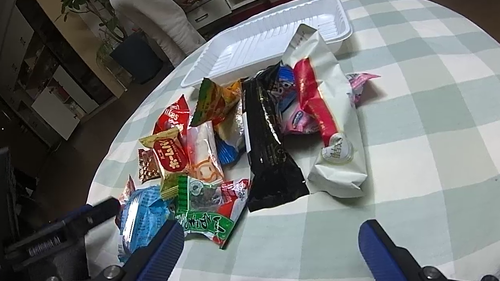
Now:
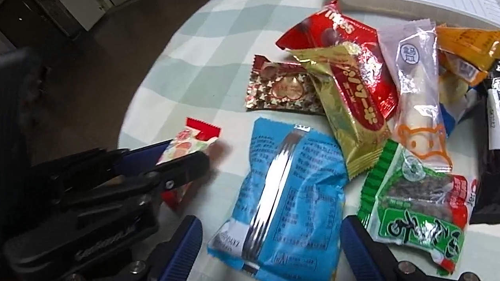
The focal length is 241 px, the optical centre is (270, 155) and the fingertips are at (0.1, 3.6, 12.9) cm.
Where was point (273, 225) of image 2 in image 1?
[134, 233]
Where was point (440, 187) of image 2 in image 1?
[215, 193]
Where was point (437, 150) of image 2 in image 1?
[214, 171]
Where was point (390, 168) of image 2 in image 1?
[187, 191]
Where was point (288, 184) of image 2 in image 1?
[138, 211]
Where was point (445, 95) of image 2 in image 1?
[223, 133]
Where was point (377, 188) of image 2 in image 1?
[185, 206]
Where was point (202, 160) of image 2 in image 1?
[113, 210]
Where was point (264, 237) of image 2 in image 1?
[129, 240]
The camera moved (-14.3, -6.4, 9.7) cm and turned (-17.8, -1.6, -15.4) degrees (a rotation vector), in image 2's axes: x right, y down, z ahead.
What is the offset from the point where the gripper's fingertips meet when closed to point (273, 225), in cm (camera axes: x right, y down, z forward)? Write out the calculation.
Same point in image 1: (134, 233)
Lens distortion: too large to triangulate
Depth by eye ≈ 13.0 cm
Right of the camera = (x - centre x) × depth / focal length = (273 - 270) × 13.0 / 241 = 0.2 cm
Down from the camera = (y - centre y) × depth / focal length = (225 - 155) × 13.0 / 241 = 3.8 cm
From the fingertips = (right, down, depth) - fingertips = (0.2, 3.8, 13.0) - (0.1, 3.6, 12.9) = (0.1, 0.2, 0.1) cm
Between the fingers? yes
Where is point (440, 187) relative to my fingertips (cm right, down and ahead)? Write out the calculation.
Same point in image 1: (215, 193)
Lens distortion: too large to triangulate
Depth by eye ≈ 11.0 cm
Right of the camera ≈ 9.5 cm
Down from the camera ≈ 1.8 cm
From the fingertips = (right, down, depth) - fingertips = (9.5, 1.8, 11.0) - (0.1, 3.6, 12.9) = (9.4, -1.8, -1.9) cm
Between the fingers? no
